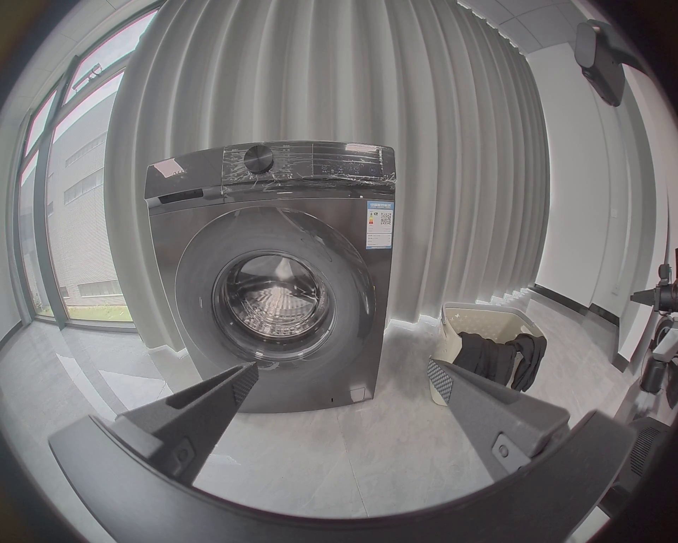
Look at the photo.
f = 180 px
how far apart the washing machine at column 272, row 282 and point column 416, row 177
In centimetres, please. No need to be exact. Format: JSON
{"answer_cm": 87}
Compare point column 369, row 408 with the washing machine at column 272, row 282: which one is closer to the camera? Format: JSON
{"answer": "washing machine at column 272, row 282"}
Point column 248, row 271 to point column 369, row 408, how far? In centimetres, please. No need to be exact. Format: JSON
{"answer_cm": 65}
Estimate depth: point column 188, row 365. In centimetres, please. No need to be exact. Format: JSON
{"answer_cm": 72}
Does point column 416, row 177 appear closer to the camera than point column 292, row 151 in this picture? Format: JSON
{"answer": false}
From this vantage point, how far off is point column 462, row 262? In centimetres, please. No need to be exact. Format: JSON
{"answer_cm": 107}
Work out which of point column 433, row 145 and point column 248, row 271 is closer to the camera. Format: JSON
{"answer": "point column 248, row 271"}
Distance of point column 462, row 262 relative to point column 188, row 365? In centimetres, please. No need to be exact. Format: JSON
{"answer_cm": 172}
